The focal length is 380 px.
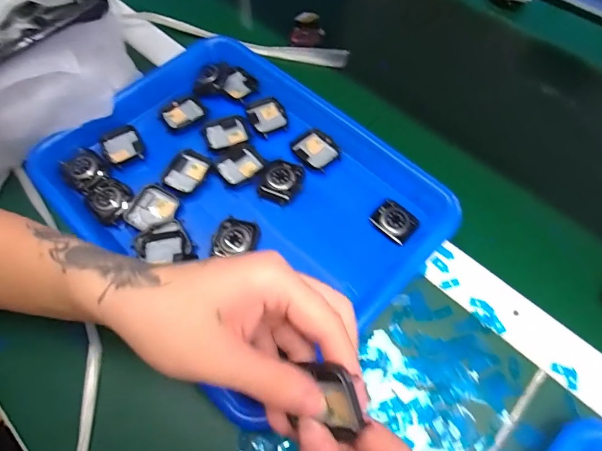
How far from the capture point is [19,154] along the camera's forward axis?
36.2cm

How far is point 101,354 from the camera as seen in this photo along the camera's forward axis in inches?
11.65

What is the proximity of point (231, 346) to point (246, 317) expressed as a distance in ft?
0.050

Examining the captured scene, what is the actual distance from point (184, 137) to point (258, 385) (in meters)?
0.280

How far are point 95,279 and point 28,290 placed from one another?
0.075 metres

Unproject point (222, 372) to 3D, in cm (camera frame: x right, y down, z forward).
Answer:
(-3.7, 6.9, 17.9)

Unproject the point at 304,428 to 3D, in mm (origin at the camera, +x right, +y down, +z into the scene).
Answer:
(2, 96, 180)

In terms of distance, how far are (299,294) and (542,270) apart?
31.0cm

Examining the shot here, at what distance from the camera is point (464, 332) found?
0.300 m

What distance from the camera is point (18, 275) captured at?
232 mm

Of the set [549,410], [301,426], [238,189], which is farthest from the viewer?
[238,189]

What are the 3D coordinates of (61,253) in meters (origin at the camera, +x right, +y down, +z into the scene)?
(-0.134, 0.016, 0.212)

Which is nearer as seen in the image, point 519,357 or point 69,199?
point 519,357

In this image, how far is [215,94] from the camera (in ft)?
1.341

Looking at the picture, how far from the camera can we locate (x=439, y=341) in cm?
29.7

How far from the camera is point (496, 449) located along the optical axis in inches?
10.52

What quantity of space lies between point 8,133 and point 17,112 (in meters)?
0.023

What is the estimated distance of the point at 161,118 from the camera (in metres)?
0.392

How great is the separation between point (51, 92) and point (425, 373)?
404 millimetres

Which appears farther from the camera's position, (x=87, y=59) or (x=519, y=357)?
(x=87, y=59)

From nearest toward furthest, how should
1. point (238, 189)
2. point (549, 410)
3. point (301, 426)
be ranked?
point (301, 426) → point (549, 410) → point (238, 189)

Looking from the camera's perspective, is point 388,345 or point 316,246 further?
point 316,246

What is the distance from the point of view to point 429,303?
313mm
